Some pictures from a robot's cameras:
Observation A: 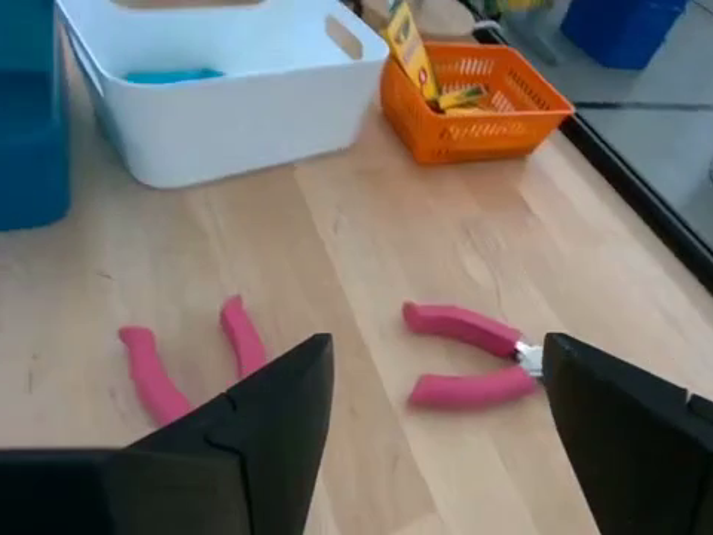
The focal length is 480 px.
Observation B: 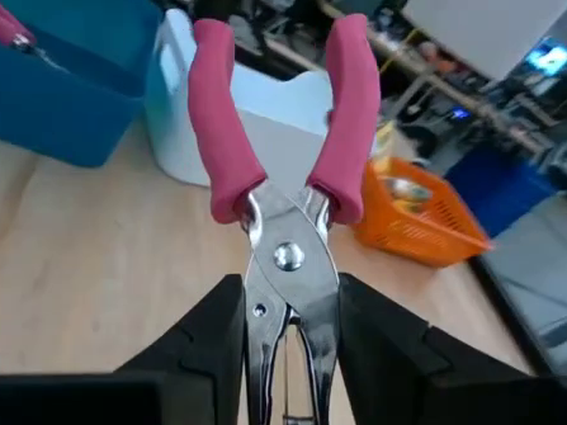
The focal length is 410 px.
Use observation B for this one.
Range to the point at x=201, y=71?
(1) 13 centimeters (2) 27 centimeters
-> 1
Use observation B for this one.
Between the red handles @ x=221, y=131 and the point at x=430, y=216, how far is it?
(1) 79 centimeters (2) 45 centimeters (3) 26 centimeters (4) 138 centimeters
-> 2
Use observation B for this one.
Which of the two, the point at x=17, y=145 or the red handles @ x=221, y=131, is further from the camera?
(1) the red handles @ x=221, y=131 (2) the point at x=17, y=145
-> 2
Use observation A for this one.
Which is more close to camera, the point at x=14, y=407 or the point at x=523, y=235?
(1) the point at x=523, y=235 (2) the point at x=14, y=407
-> 2
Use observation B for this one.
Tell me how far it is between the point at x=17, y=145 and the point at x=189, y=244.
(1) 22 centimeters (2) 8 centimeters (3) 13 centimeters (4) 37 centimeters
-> 3
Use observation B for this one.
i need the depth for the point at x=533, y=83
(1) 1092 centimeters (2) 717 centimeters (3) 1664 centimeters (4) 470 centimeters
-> 4
